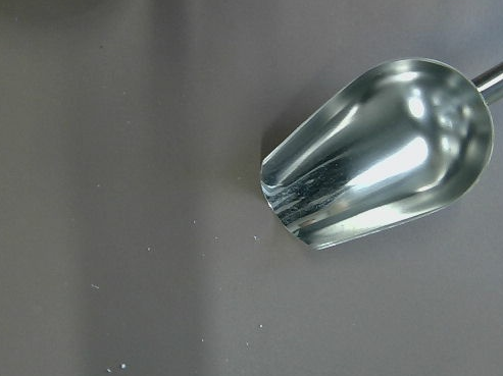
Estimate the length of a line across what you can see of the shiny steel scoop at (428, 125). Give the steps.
Real size: about 9.1 cm
Edges: (405, 59), (454, 200)
Size in pixels = sqrt((454 - 405)^2 + (200 - 59)^2) = 149 px
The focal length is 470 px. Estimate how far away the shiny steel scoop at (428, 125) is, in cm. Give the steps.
Depth = focal length * real size / size in pixels = 470 * 9.1 / 149 = 28.7 cm
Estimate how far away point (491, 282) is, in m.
0.33
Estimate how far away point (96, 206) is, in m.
0.33
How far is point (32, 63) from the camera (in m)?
0.33
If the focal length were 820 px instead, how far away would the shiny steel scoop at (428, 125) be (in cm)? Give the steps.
Depth = focal length * real size / size in pixels = 820 * 9.1 / 149 = 50.1 cm
